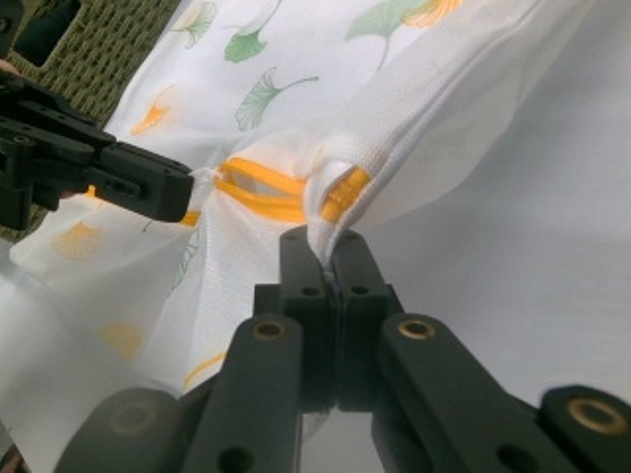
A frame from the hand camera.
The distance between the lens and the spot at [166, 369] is 8 inches.
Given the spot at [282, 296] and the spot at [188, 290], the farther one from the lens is the spot at [188, 290].
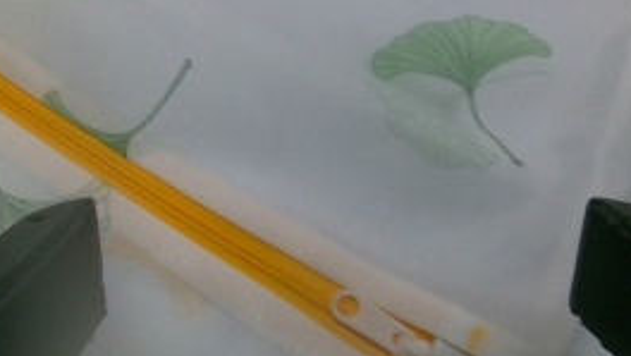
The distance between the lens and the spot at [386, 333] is 5 inches.
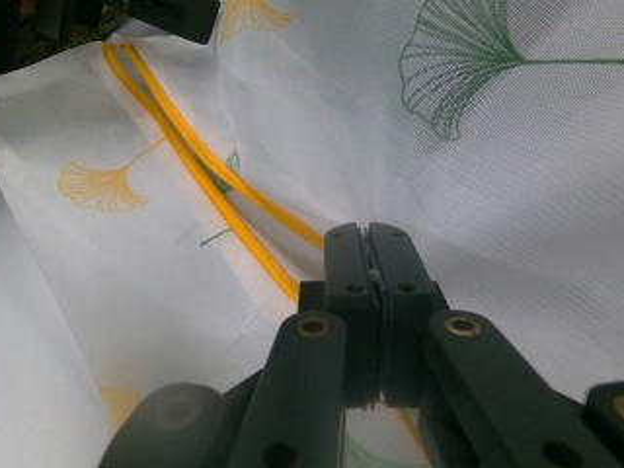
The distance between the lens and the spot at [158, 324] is 7 inches.
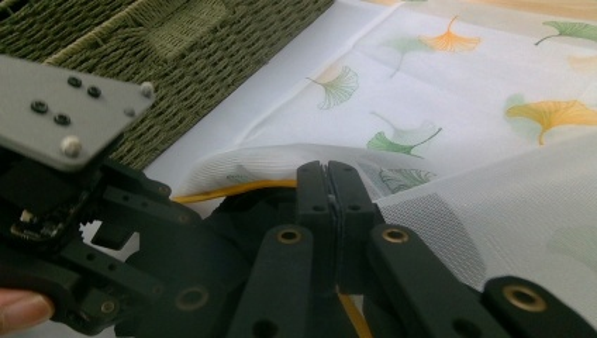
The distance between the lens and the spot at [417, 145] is 10 inches.
